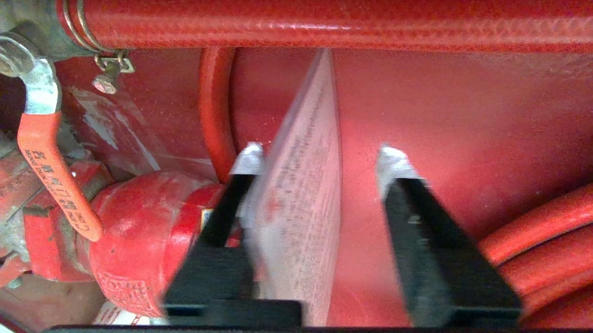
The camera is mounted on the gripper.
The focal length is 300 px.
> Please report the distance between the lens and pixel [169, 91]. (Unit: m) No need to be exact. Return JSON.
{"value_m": 0.24}
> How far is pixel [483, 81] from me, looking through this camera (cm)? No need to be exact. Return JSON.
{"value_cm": 17}
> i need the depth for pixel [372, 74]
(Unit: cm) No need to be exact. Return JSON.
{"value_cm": 19}
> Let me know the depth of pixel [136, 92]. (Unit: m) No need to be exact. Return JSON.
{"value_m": 0.25}
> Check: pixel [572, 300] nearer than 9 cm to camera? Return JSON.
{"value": false}
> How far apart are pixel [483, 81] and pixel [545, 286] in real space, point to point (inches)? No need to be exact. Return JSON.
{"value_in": 5}
